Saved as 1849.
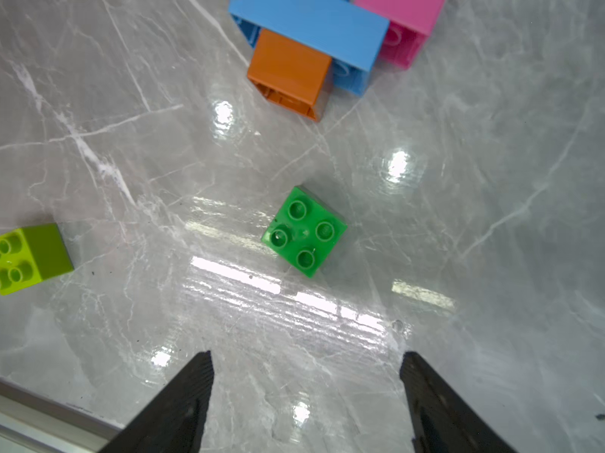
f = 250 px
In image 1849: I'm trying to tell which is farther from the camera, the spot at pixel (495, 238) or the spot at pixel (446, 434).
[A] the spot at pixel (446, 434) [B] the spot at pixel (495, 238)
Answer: [B]
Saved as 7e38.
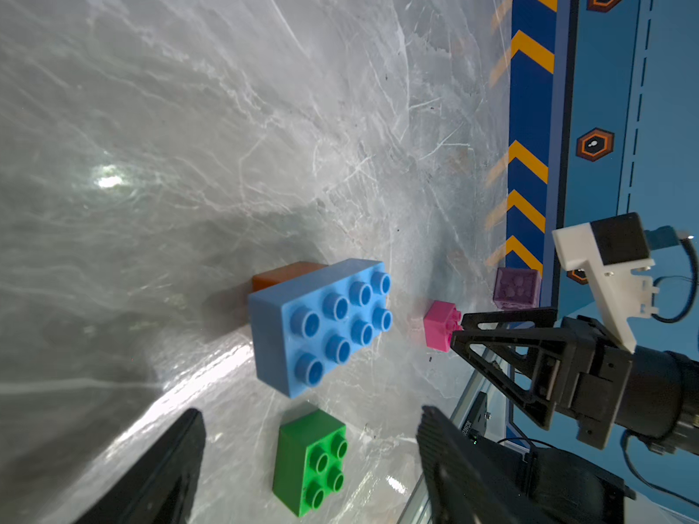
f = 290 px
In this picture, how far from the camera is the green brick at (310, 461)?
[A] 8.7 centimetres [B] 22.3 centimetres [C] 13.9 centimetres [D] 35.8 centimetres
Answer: [C]
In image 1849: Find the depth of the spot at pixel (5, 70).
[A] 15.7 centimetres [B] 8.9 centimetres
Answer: [A]
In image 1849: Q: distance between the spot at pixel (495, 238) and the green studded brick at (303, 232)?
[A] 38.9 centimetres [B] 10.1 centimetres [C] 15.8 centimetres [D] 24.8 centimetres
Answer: [B]
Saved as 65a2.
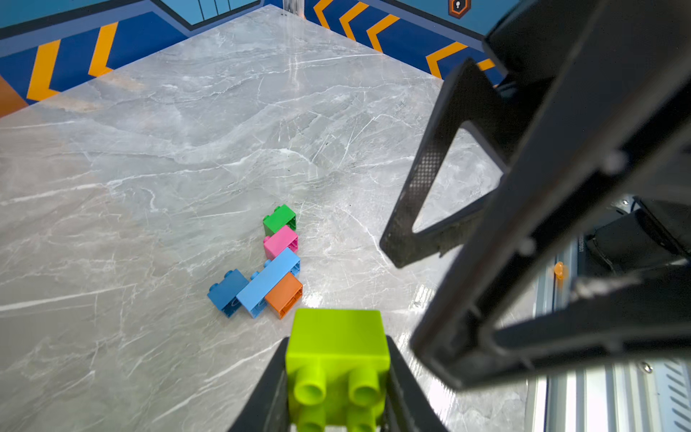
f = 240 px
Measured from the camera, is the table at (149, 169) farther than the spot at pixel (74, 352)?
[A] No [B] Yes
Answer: [B]
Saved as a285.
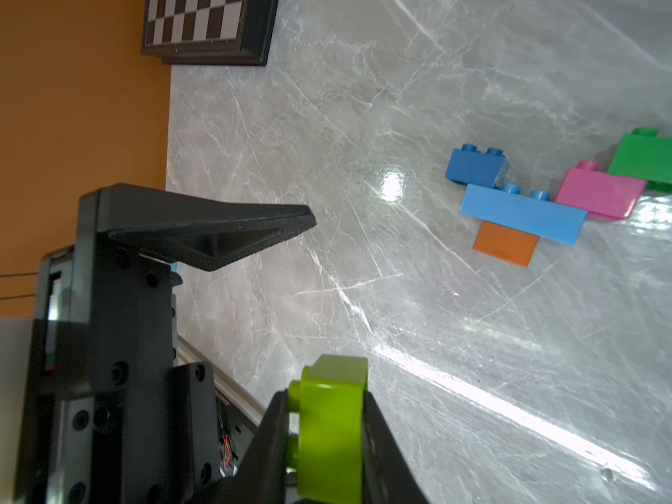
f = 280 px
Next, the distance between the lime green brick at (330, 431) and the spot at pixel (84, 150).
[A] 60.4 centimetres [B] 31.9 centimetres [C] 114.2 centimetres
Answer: [A]
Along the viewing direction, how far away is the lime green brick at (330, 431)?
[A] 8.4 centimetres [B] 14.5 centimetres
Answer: [A]
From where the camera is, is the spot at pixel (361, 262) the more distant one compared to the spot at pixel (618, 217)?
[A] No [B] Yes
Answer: [B]
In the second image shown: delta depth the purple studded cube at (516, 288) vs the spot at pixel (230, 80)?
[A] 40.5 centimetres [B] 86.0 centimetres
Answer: [A]
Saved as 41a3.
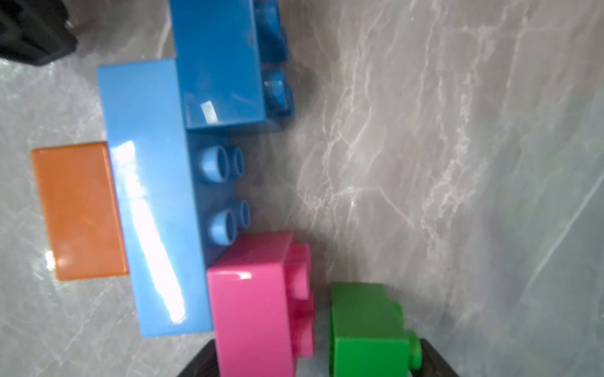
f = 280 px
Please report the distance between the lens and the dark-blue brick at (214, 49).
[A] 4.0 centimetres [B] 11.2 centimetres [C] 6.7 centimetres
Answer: [C]
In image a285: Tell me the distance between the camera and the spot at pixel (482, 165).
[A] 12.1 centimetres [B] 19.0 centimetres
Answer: [B]
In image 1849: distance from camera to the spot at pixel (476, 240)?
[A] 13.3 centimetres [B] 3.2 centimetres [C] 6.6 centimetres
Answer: [A]
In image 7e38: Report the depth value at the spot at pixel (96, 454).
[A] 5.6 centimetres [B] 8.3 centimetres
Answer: [B]
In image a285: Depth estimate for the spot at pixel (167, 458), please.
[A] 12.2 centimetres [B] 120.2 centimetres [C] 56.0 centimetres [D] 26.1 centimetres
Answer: [A]
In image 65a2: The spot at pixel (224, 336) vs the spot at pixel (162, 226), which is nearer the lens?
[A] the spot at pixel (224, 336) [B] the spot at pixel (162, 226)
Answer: [A]
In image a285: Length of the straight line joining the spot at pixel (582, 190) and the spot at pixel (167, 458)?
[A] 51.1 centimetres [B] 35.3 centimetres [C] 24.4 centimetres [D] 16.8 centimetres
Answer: [C]
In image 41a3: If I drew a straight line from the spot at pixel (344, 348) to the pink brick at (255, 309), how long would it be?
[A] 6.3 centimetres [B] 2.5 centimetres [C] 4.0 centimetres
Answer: [B]
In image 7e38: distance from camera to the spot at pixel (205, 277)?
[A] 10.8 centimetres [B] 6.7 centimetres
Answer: [A]
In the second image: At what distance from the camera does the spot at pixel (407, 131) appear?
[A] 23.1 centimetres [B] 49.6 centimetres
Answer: [A]
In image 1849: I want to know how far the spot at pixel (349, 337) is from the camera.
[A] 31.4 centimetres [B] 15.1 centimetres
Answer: [B]
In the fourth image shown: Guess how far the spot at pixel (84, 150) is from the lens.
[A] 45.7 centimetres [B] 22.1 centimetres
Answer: [A]
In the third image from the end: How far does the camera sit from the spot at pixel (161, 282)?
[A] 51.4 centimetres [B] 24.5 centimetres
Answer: [B]
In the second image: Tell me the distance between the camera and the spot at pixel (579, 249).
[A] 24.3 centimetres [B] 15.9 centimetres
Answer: [A]
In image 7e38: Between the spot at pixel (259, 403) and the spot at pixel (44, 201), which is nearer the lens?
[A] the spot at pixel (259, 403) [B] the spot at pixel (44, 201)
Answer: [B]
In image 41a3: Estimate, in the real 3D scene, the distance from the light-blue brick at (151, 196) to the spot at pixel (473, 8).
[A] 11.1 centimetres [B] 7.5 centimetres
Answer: [A]
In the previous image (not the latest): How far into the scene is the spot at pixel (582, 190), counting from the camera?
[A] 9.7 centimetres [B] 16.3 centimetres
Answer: [B]
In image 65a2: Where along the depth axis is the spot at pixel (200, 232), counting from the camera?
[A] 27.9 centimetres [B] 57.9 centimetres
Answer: [A]
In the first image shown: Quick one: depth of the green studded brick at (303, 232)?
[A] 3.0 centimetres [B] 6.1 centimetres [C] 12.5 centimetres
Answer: [C]
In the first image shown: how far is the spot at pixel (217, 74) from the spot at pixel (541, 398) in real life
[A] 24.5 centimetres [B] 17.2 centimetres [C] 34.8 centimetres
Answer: [A]
